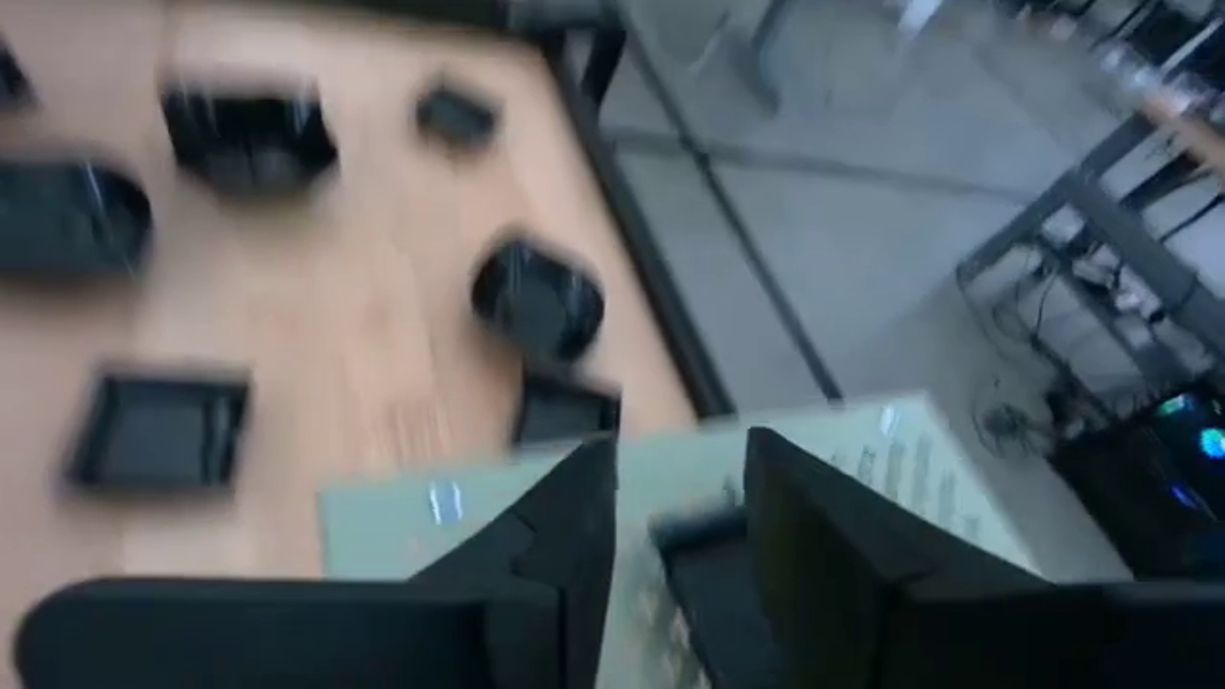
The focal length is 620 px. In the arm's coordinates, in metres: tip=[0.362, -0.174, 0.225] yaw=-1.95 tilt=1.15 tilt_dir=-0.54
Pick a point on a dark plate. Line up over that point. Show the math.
Dark plate: at (699, 573)
Where the gripper would land: below the image
Gap right in the image: about 0.037 m
Gap up in the image: about 0.010 m
Image right, in the arm's axes = (cos(yaw), sin(yaw)) = (cos(-1.95), sin(-1.95)) = (-0.370, -0.929)
Image up, in the arm's axes = (-sin(yaw), cos(yaw)) = (0.929, -0.370)
Move = gap right * image right + gap up * image up = 0.037 * (-0.370, -0.929) + 0.010 * (0.929, -0.370) = (-0.004, -0.038) m
New position = tip + move = (0.362, -0.174) + (-0.004, -0.038) = (0.358, -0.212) m
Distance to move = sqrt((-0.004)^2 + (-0.038)^2) = 0.038 m
Lined up before the move (within 0.02 m)? 0.038 >= 0.02, so no
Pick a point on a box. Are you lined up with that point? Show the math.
Box: at (443, 506)
Where the gripper would land: below the image
Gap right in the image: about -0.033 m
Gap up in the image: about 0.018 m
Image right, in the arm's axes = (cos(yaw), sin(yaw)) = (cos(-1.95), sin(-1.95)) = (-0.370, -0.929)
Image up, in the arm's axes = (-sin(yaw), cos(yaw)) = (0.929, -0.370)
Move = gap right * image right + gap up * image up = -0.033 * (-0.370, -0.929) + 0.018 * (0.929, -0.370) = (0.029, 0.024) m
New position = tip + move = (0.362, -0.174) + (0.029, 0.024) = (0.391, -0.150) m
Distance to move = sqrt(0.029^2 + 0.024^2) = 0.038 m
Lined up (within 0.02 m)? 0.038 >= 0.02, so no
